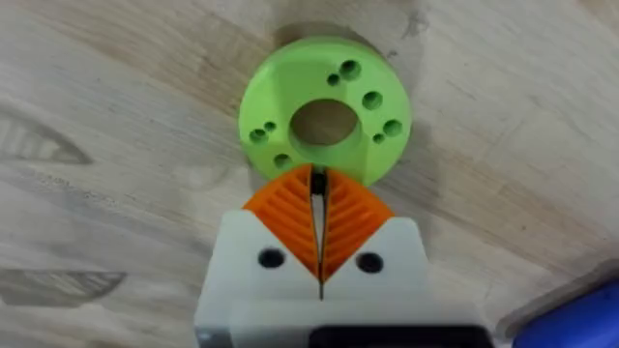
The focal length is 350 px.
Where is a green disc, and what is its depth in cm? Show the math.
Location: (323, 68)
Edge pixels: (241, 103), (410, 115)
Apparent size = √((410 - 241)² + (115 - 103)²) = 169 px
Physical size ≈ 9.1 cm
Distance from the camera = focal length · physical size / apparent size = 350 · 9.1 / 169 = 18.8 cm
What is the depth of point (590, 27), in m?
0.177
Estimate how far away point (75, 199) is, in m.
0.224
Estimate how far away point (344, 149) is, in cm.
20.0
